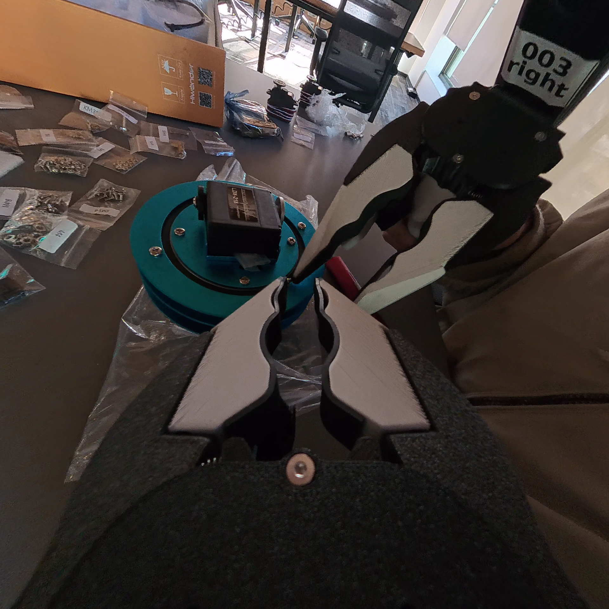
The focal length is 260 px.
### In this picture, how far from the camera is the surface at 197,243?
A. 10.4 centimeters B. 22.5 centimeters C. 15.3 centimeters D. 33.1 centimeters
C. 15.3 centimeters

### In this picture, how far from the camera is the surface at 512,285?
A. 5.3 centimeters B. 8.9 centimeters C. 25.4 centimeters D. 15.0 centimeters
C. 25.4 centimeters

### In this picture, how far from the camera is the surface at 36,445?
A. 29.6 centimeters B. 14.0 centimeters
B. 14.0 centimeters

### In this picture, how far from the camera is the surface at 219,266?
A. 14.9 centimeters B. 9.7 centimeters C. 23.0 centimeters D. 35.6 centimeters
A. 14.9 centimeters

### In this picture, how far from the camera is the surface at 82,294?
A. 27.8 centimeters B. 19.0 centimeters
B. 19.0 centimeters

